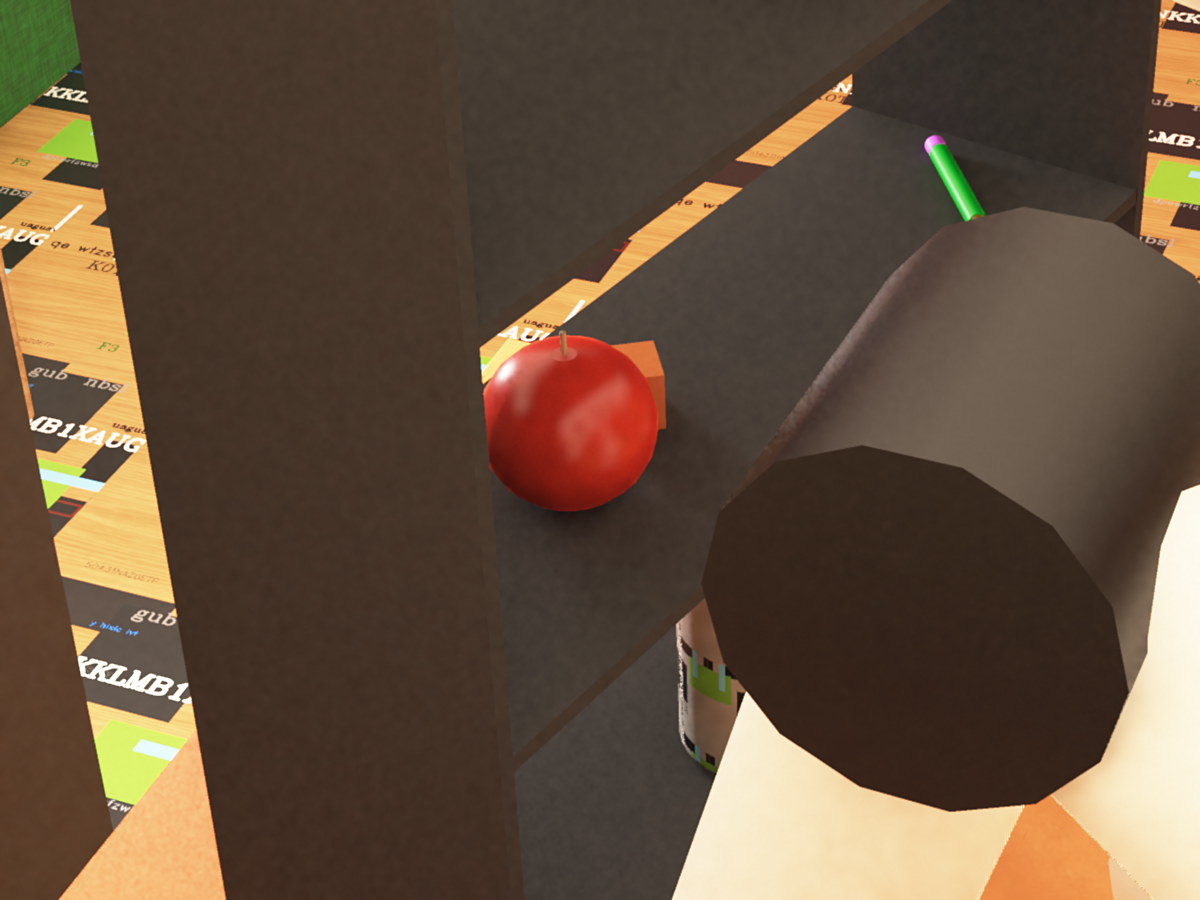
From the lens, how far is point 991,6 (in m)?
1.229

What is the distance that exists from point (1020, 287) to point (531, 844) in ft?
2.040

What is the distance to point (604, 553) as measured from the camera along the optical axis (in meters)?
1.020

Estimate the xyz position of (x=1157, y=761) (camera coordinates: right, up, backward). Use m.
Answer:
(0.115, -0.065, -0.542)

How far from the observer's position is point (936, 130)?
4.217 feet

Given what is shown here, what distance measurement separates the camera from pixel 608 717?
121.3cm

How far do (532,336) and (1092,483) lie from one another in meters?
2.648

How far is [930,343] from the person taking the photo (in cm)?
55.8

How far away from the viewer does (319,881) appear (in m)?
1.035

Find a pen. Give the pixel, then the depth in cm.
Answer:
(953,178), 122.9 cm

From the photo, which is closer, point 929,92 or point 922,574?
point 922,574

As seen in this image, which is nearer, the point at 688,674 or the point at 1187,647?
the point at 1187,647

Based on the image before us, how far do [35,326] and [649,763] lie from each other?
2193 mm

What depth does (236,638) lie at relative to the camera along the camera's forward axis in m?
0.983

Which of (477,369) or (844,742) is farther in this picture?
(477,369)

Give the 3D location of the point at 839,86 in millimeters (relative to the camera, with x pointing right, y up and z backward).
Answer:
(335, 509, -3665)

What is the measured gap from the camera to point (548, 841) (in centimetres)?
114.8

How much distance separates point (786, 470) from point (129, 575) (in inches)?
92.33
